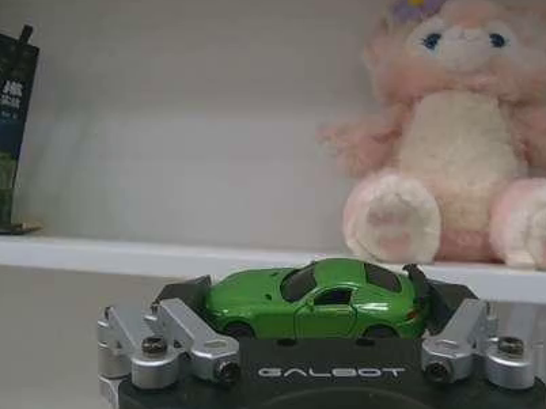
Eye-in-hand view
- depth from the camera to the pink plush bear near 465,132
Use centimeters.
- ~44.0 cm
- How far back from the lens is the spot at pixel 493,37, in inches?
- ~18.1 in
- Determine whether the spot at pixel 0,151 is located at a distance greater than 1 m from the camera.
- No
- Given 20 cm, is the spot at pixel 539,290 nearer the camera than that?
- No
